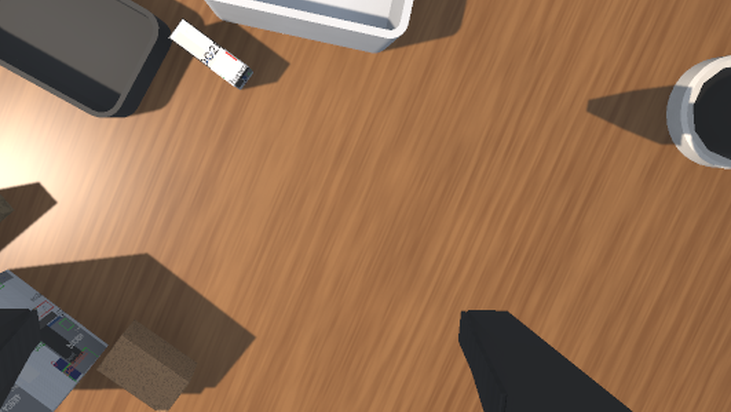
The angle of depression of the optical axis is 79 deg.
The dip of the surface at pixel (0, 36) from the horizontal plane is 0 deg.
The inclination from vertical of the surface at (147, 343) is 1 deg.
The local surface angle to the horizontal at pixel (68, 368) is 90 deg.
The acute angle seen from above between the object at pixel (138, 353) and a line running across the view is 37 deg.
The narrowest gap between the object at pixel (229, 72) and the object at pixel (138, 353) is 21 centimeters.
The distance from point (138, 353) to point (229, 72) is 22 centimeters.
